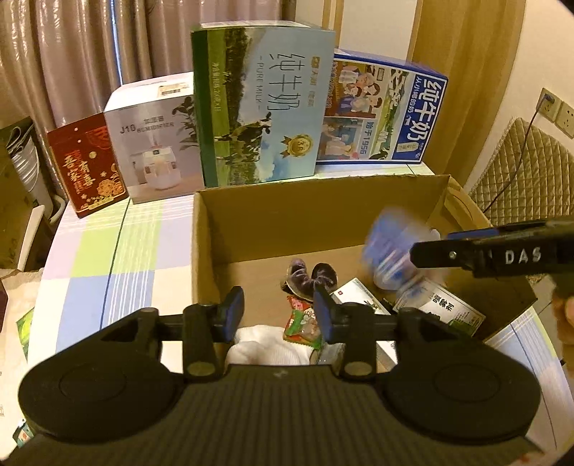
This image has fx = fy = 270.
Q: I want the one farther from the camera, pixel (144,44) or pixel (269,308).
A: pixel (144,44)
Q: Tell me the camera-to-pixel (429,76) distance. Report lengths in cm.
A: 40.9
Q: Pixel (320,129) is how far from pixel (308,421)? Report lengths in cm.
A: 44.5
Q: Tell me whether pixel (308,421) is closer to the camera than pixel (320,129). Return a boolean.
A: true
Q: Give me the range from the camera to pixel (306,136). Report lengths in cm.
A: 43.5
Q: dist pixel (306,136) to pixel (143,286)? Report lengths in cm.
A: 34.6
